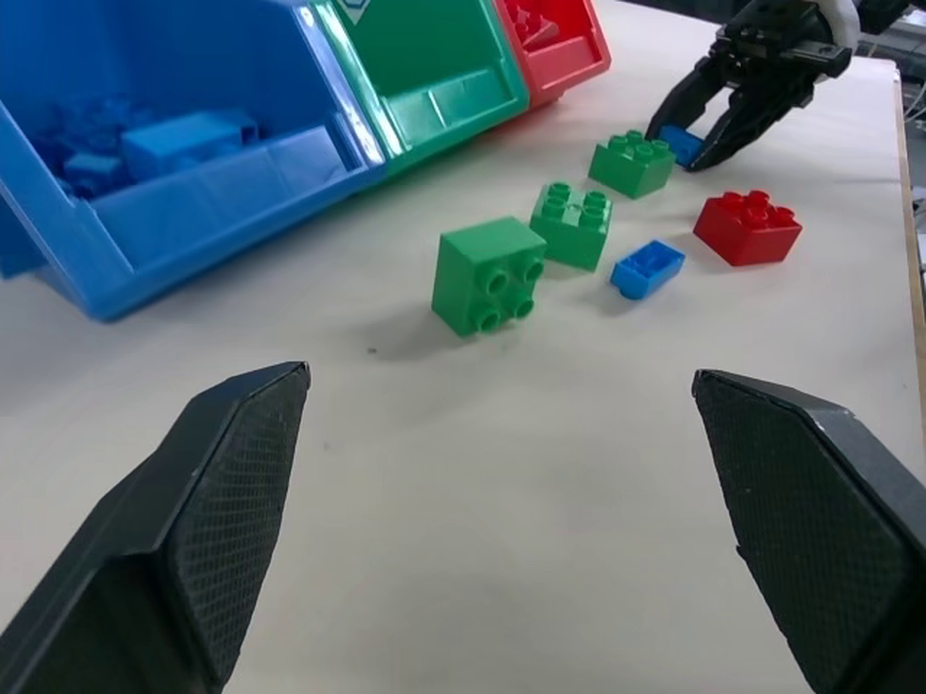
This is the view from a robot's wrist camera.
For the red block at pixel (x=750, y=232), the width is 4.4 cm.
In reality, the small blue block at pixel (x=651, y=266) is 1.8 cm wide.
